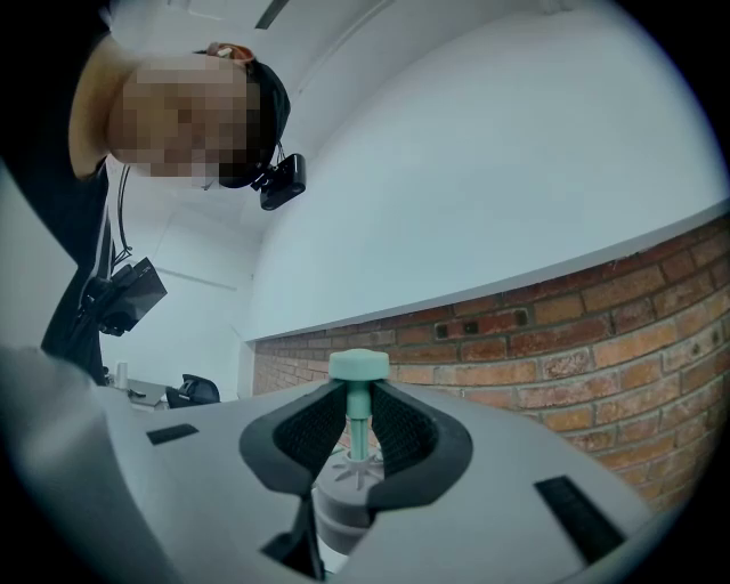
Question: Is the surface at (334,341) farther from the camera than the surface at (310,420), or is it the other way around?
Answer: The surface at (334,341)

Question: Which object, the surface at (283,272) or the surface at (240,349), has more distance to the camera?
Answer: The surface at (240,349)

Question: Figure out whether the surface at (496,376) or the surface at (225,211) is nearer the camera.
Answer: The surface at (496,376)

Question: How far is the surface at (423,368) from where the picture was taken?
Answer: Approximately 0.438 m

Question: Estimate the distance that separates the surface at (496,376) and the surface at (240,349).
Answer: Approximately 2.544 m

